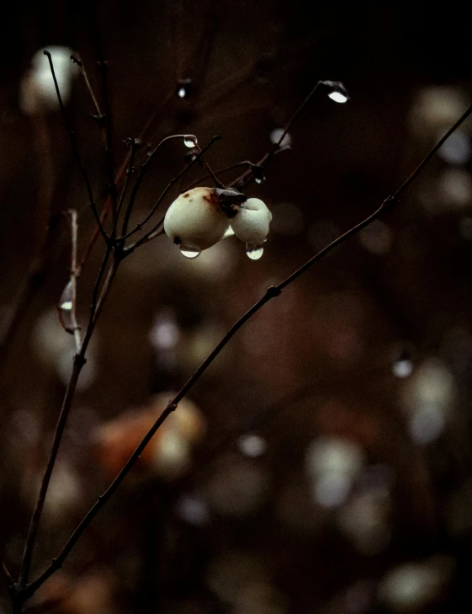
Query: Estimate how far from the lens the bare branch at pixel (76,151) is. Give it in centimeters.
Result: 15.3
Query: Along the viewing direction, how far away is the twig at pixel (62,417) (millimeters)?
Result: 162
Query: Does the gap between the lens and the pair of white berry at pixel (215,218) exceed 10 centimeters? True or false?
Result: True
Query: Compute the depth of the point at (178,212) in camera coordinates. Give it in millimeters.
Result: 153
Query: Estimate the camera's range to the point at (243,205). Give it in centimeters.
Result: 15.5
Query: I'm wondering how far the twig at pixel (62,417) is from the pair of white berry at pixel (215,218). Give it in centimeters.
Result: 4.8
